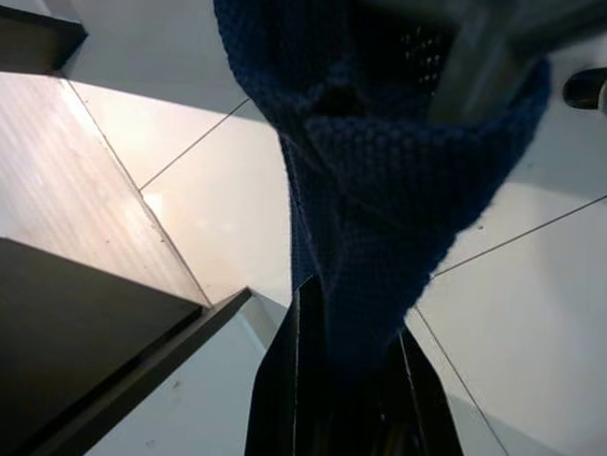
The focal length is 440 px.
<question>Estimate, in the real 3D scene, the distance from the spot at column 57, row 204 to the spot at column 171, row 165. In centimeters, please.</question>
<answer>The distance is about 34.5 centimeters.</answer>
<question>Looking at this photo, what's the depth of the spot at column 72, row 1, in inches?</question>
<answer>About 36.3 inches from the camera.</answer>
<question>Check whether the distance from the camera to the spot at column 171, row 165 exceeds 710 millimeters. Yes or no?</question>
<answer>Yes.</answer>
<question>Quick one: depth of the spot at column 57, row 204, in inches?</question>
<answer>Roughly 42.5 inches from the viewpoint.</answer>
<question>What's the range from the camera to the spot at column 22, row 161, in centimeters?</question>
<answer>It's roughly 107.1 centimeters from the lens.</answer>
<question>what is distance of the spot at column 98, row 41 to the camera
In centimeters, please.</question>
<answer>Approximately 93.6 centimeters.</answer>
